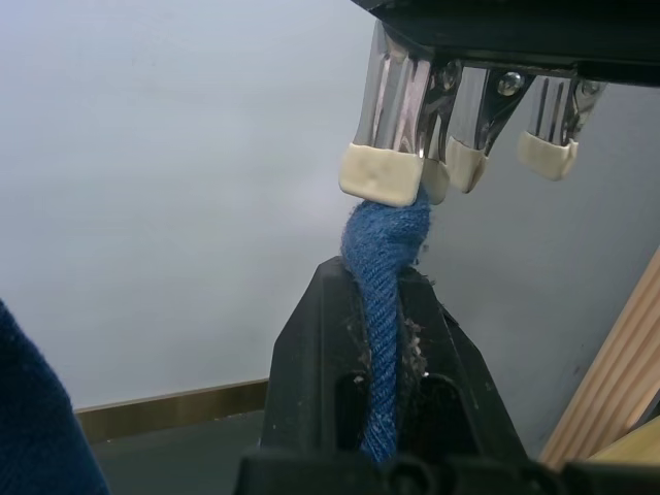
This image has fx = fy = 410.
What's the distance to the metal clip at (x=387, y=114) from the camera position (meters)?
0.084 meters.
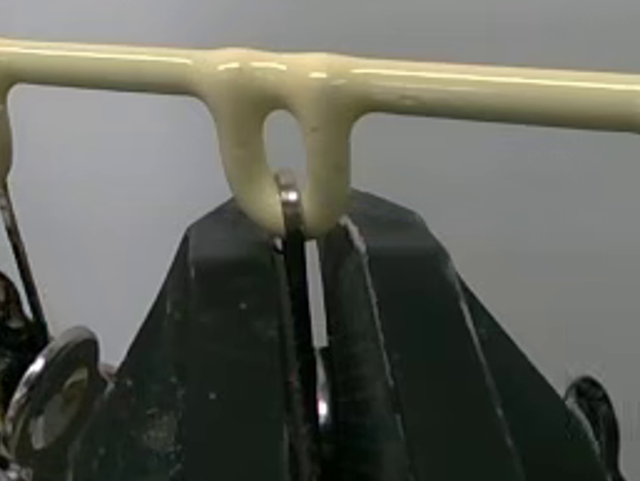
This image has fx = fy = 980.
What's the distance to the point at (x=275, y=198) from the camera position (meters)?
0.090 meters.
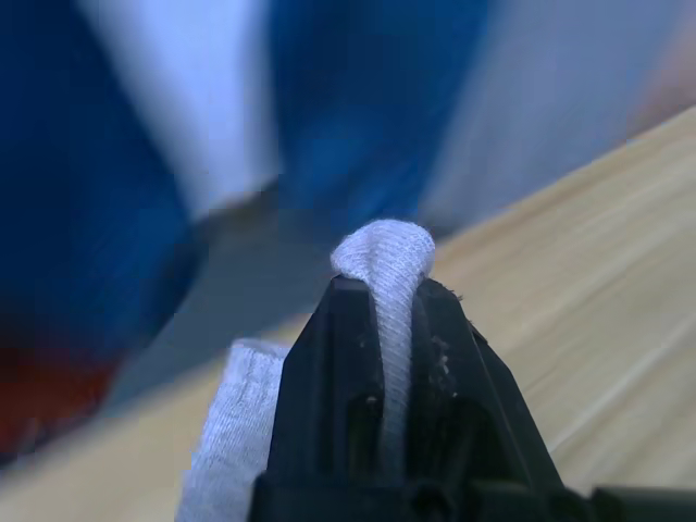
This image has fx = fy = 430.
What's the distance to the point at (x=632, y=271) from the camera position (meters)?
0.200 meters.
